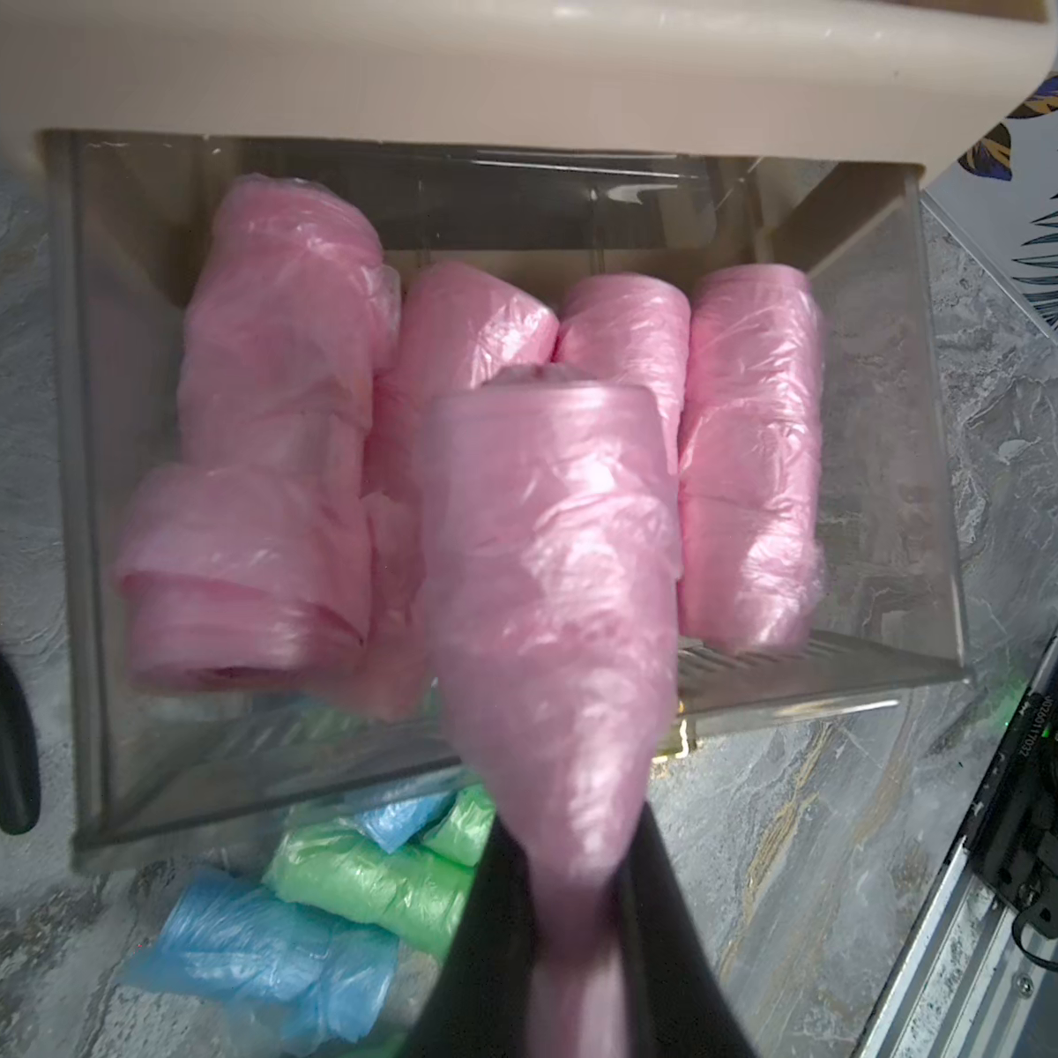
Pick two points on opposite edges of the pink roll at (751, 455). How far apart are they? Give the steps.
Real span: about 10.7 cm
Edge pixels: (751, 265), (751, 648)
Apparent span = 648 - 265 = 383 px
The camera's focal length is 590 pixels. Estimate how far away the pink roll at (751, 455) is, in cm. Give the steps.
Distance = focal length * real span / apparent span = 590 * 10.7 / 383 = 16.5 cm
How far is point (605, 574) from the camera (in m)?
0.076
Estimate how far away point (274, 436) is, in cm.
13.9
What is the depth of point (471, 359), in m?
0.160
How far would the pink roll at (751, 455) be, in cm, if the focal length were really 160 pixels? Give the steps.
Distance = focal length * real span / apparent span = 160 * 10.7 / 383 = 4.5 cm
